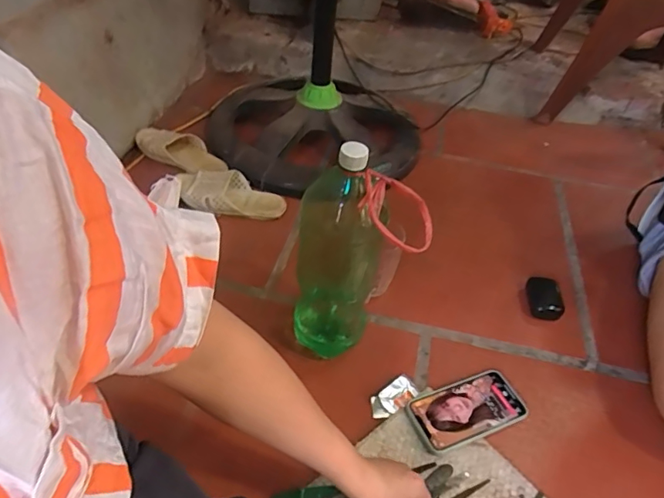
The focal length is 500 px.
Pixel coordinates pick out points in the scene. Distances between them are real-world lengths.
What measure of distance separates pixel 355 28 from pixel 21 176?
1.322 metres

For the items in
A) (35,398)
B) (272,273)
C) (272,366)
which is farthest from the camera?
(272,273)

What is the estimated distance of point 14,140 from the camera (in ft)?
0.614

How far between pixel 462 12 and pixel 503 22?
11.9 centimetres

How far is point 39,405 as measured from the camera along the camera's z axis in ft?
0.693

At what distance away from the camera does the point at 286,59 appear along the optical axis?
4.191 feet

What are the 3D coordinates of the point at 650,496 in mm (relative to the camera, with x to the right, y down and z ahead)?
(395, 308, 616)

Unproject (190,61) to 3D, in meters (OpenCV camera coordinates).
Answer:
(-0.335, -0.443, 1.187)

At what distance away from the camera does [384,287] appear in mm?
789

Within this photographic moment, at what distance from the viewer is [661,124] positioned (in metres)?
1.246

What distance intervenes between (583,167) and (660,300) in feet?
1.475

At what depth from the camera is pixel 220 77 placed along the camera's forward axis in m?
1.290

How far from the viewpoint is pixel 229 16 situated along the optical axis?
1.295 metres

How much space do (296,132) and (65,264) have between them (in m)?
0.858

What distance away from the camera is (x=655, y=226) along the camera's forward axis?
2.852ft

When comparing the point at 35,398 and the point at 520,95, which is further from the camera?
the point at 520,95

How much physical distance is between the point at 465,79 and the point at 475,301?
658mm

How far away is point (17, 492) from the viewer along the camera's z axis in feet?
0.713

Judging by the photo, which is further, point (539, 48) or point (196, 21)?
point (539, 48)

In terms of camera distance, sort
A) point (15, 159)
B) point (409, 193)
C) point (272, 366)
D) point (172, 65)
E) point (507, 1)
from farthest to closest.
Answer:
1. point (507, 1)
2. point (172, 65)
3. point (409, 193)
4. point (272, 366)
5. point (15, 159)

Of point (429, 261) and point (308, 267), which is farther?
point (429, 261)

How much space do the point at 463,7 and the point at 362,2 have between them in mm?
289

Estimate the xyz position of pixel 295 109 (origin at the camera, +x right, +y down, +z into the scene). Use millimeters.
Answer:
(-76, -296, 1061)
